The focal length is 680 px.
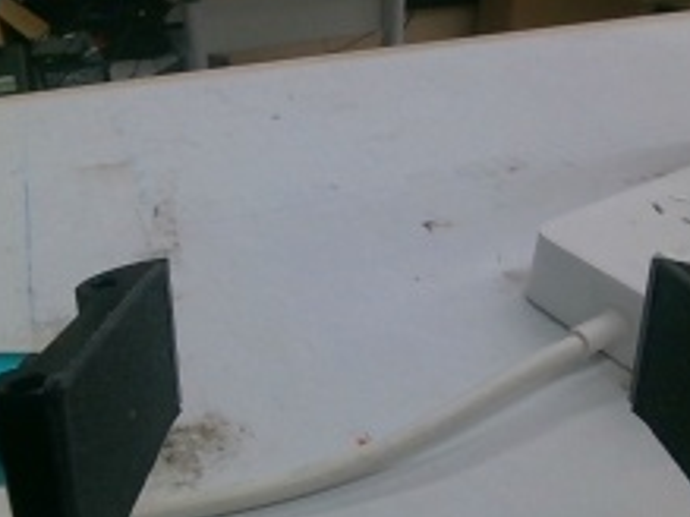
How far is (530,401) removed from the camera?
0.710 ft

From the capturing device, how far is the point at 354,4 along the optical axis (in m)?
1.996

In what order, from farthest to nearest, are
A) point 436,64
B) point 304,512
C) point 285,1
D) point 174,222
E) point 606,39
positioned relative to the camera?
point 285,1 > point 606,39 > point 436,64 > point 174,222 > point 304,512

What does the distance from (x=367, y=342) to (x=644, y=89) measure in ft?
1.067

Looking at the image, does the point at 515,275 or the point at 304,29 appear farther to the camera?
the point at 304,29

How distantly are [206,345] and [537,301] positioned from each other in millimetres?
123

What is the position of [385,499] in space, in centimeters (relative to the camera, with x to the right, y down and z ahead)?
(1.1, 6.7, 18.5)

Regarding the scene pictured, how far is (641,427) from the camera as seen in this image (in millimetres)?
207

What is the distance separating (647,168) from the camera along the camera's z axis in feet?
1.183

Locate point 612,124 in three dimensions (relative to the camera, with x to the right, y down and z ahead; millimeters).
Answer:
(160, -79, 410)

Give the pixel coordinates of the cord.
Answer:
(420, 430)

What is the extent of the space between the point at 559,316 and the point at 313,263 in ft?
0.329

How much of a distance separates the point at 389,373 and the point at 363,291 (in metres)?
0.048

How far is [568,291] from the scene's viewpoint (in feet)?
0.790

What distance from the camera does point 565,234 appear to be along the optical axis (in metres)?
0.245

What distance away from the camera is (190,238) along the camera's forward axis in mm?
304

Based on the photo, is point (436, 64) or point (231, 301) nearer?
point (231, 301)

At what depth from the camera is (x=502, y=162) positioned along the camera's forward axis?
0.367 m
